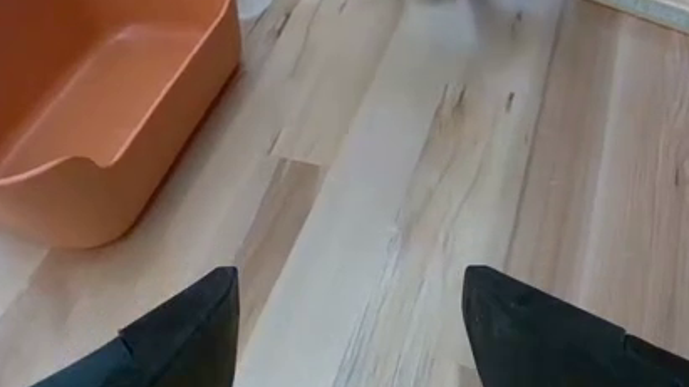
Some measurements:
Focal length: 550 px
If an object at the centre and the orange tub seen at 36,111 were listed from left to right, would the orange tub seen at 36,111 be listed after or before the centre object? -> Before.
Would cropping away the left half of the photo leave the orange tub seen at 36,111 in it? -> No.
